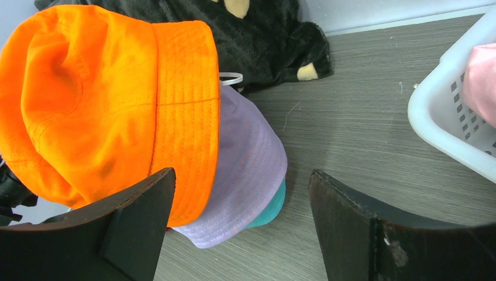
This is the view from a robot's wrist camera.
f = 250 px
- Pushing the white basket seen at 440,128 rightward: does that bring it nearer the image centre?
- No.
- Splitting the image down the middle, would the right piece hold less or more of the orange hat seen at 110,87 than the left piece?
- Less.
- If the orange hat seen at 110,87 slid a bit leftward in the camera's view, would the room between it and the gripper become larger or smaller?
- Larger.
